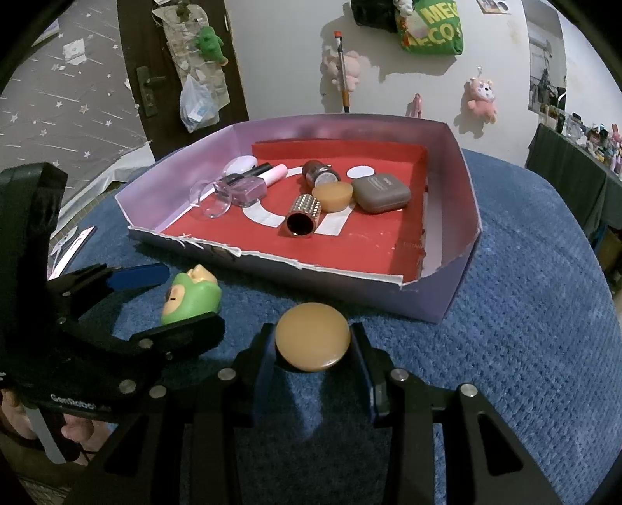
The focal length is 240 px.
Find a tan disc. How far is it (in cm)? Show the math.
Position in the image: (312, 336)
Endpoints: (287, 362), (338, 310)
Size in the image = √((338 - 287)² + (362 - 310)²) = 73 px
Real size ≈ 3.7 cm
Distance = focal length × real size / size in the image = 240 × 3.7 / 73 = 12.2 cm
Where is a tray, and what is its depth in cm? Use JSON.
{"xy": [446, 295], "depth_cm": 10.3}
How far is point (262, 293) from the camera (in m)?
0.16
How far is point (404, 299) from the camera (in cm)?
11.1
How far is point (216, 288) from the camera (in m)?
0.13
